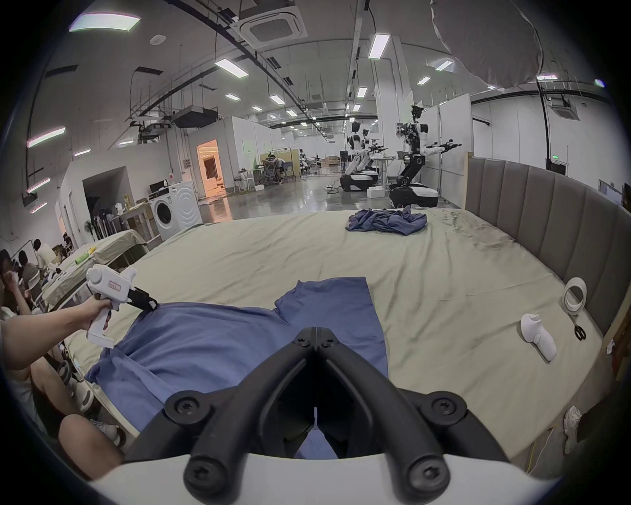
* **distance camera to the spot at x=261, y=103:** 601.0 centimetres
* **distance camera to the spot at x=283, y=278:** 49.8 centimetres
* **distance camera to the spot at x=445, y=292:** 37.1 centimetres
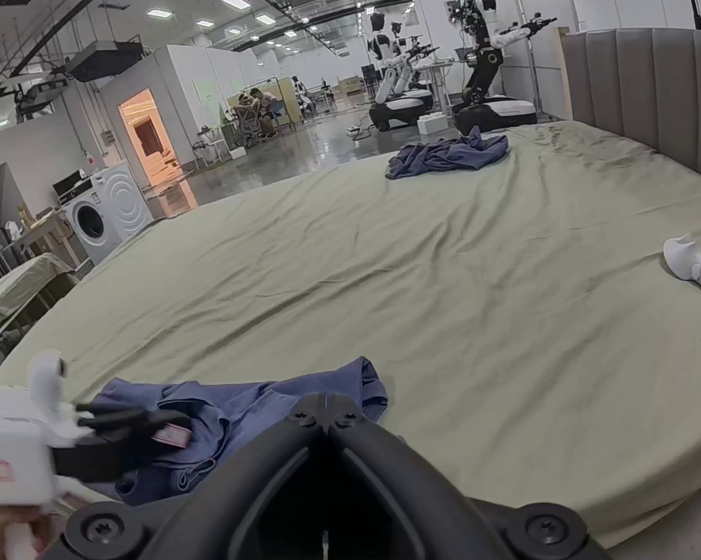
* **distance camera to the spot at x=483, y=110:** 220.2 centimetres
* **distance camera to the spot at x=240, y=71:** 653.3 centimetres
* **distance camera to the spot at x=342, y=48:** 639.4 centimetres
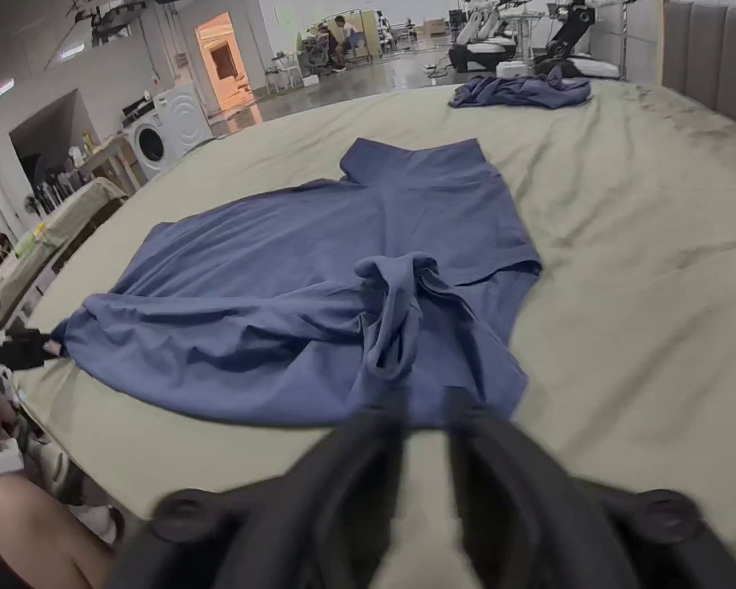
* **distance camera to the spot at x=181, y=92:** 221.5 centimetres
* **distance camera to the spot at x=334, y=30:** 522.4 centimetres
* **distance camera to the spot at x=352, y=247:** 32.2 centimetres
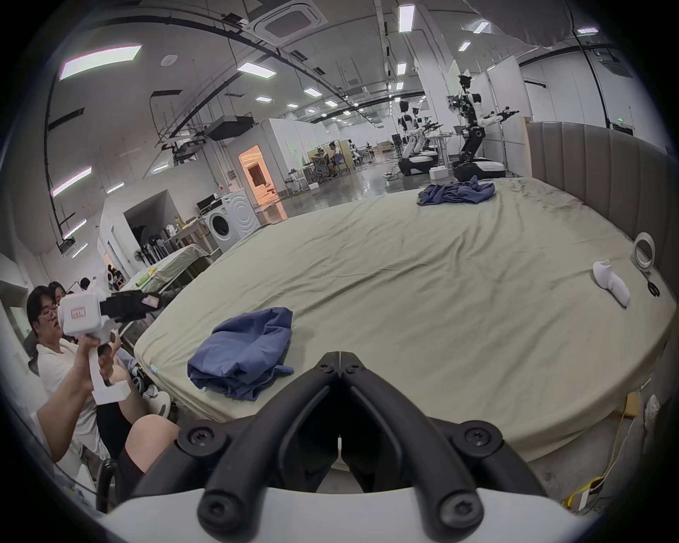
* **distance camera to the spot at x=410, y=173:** 361.3 centimetres
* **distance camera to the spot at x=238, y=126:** 529.7 centimetres
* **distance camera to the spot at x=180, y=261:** 142.6 centimetres
